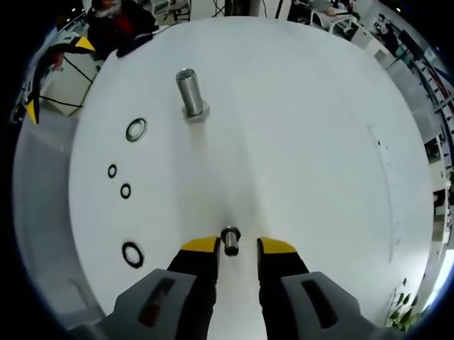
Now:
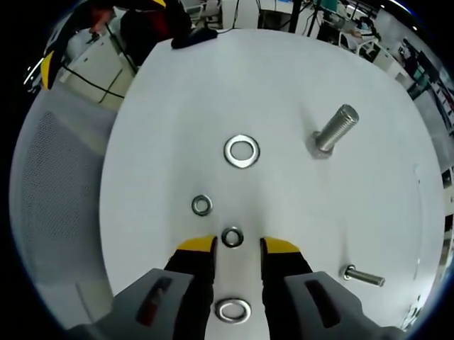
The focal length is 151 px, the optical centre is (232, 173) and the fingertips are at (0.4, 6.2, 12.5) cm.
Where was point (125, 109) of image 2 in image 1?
[86, 118]
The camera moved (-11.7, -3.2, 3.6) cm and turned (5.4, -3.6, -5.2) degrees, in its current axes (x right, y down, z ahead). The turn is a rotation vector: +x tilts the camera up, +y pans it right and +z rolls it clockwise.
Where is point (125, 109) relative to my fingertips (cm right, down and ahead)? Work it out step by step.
Match in image 1: (86, 118)
Lens distortion: too large to triangulate
Estimated depth ≈ 17.6 cm
Right of the camera ≈ -16.6 cm
Down from the camera ≈ -10.0 cm
Offset = (right, down, depth) − fingertips = (-16.6, -10.0, 17.6) − (0.4, 6.2, 12.5) = (-17.0, -16.2, 5.1) cm
Would the fingertips close on that exact spot? no
